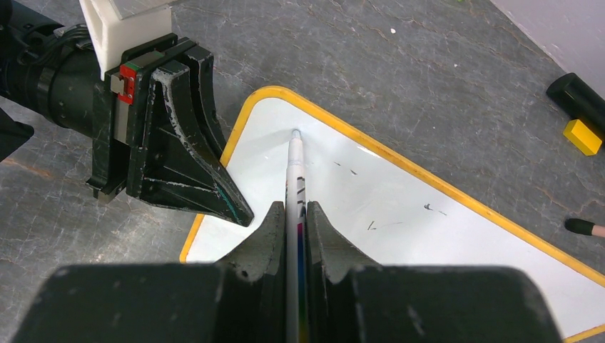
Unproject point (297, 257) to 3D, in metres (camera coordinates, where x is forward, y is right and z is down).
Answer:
(0.112, -0.001, 0.031)

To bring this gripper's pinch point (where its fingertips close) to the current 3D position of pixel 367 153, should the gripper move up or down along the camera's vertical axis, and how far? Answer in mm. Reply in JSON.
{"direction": "up", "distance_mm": 29}

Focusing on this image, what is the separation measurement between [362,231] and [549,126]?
39.3cm

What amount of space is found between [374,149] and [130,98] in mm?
134

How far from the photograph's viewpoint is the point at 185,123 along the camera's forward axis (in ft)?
0.58

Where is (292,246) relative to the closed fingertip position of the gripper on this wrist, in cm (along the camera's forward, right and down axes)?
(-3.3, -0.2, 1.1)

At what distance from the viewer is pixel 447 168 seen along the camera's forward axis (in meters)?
0.39

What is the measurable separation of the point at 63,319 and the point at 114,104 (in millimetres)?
155

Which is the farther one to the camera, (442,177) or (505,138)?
(505,138)

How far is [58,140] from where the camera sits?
29.9cm

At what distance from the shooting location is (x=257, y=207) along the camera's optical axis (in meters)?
0.22

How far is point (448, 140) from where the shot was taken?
395 mm

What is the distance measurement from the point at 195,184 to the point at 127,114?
6.4 cm

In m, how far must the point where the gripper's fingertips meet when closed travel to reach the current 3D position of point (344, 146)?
0.05

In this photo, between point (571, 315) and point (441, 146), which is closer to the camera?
point (571, 315)

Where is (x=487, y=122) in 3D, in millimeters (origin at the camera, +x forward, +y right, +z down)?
(411, 251, -67)

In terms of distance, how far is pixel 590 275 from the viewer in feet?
0.66

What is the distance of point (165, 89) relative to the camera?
0.16 meters

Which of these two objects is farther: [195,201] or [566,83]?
[566,83]

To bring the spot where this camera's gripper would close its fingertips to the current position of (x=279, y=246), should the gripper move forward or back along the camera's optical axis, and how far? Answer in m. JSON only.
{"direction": "back", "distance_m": 0.057}

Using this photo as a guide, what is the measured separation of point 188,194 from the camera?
21.7 centimetres

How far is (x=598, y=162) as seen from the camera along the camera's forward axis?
0.45m

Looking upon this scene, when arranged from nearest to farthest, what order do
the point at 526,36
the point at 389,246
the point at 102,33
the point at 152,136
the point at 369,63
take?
1. the point at 102,33
2. the point at 152,136
3. the point at 389,246
4. the point at 369,63
5. the point at 526,36

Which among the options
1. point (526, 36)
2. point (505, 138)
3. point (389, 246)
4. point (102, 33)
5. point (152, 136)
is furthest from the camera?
point (526, 36)

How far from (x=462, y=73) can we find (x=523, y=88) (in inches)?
3.94

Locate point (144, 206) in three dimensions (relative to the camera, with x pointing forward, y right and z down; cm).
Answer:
(30.8, -15.7, 3.4)

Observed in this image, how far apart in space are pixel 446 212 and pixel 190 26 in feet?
1.06
